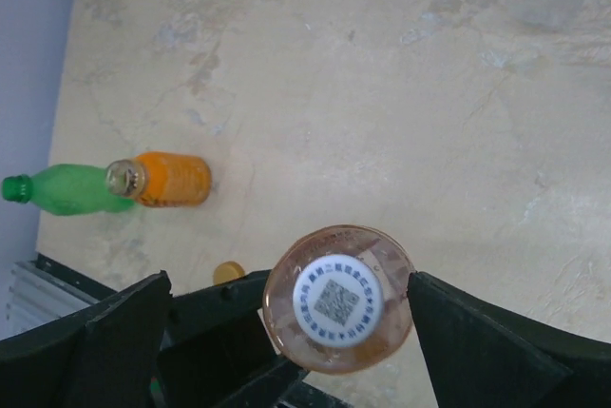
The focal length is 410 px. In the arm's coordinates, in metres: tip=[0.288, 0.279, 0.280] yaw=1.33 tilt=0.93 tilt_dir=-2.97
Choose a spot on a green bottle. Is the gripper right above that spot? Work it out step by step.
Green bottle: pixel (67, 191)
Going straight down, the gripper lands at: (429, 245)
Error right in the image ≈ -0.376 m
Error up in the image ≈ 0.059 m
Image right, in the arm's axes = (cos(yaw), sin(yaw)) = (cos(1.33), sin(1.33)) = (0.238, 0.971)
Image up, in the arm's axes = (-sin(yaw), cos(yaw)) = (-0.971, 0.238)
Move = error right · image right + error up · image up = -0.376 · (0.238, 0.971) + 0.059 · (-0.971, 0.238) = (-0.147, -0.351) m
Goal = tip + move = (0.288, 0.279) + (-0.147, -0.351) = (0.141, -0.072) m
Length of the move = √((-0.147)² + (-0.351)²) = 0.381 m
Lined up (within 0.02 m)? 0.381 ≥ 0.02, so no
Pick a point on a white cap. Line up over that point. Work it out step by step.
White cap: pixel (336, 288)
Going straight down, the gripper lands at: (429, 245)
Error right in the image ≈ 0.008 m (as if seen from straight overhead; perspective puts the point's pixel left of the landing spot)
Error up in the image ≈ -0.003 m
Image right, in the arm's axes = (cos(yaw), sin(yaw)) = (cos(1.33), sin(1.33)) = (0.238, 0.971)
Image up, in the arm's axes = (-sin(yaw), cos(yaw)) = (-0.971, 0.238)
Move = error right · image right + error up · image up = 0.008 · (0.238, 0.971) + (-0.003) · (-0.971, 0.238) = (0.005, 0.007) m
Goal = tip + move = (0.288, 0.279) + (0.005, 0.007) = (0.293, 0.286) m
Length of the move = √(0.005² + 0.007²) = 0.009 m
Lined up already (within 0.02 m)? 0.009 < 0.02, so yes
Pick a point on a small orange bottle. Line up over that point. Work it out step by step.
Small orange bottle: pixel (161, 179)
Going straight down, the gripper lands at: (429, 245)
Error right in the image ≈ -0.255 m
Error up in the image ≈ 0.069 m
Image right, in the arm's axes = (cos(yaw), sin(yaw)) = (cos(1.33), sin(1.33)) = (0.238, 0.971)
Image up, in the arm's axes = (-sin(yaw), cos(yaw)) = (-0.971, 0.238)
Move = error right · image right + error up · image up = -0.255 · (0.238, 0.971) + 0.069 · (-0.971, 0.238) = (-0.128, -0.231) m
Goal = tip + move = (0.288, 0.279) + (-0.128, -0.231) = (0.160, 0.048) m
Length of the move = √((-0.128)² + (-0.231)²) = 0.264 m
Lined up already (within 0.02 m)? 0.264 ≥ 0.02, so no
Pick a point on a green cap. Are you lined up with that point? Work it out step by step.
Green cap: pixel (17, 186)
Going straight down, the gripper lands at: (429, 245)
Error right in the image ≈ -0.388 m
Error up in the image ≈ 0.062 m
Image right, in the arm's axes = (cos(yaw), sin(yaw)) = (cos(1.33), sin(1.33)) = (0.238, 0.971)
Image up, in the arm's axes = (-sin(yaw), cos(yaw)) = (-0.971, 0.238)
Move = error right · image right + error up · image up = -0.388 · (0.238, 0.971) + 0.062 · (-0.971, 0.238) = (-0.153, -0.362) m
Goal = tip + move = (0.288, 0.279) + (-0.153, -0.362) = (0.135, -0.083) m
Length of the move = √((-0.153)² + (-0.362)²) = 0.393 m
Lined up (within 0.02 m)? 0.393 ≥ 0.02, so no
